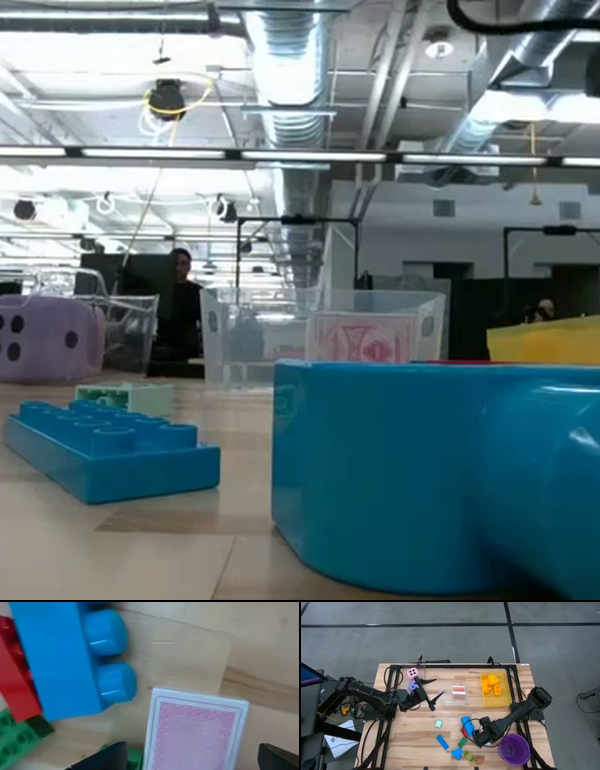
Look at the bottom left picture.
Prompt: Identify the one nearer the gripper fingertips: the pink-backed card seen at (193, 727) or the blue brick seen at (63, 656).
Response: the pink-backed card

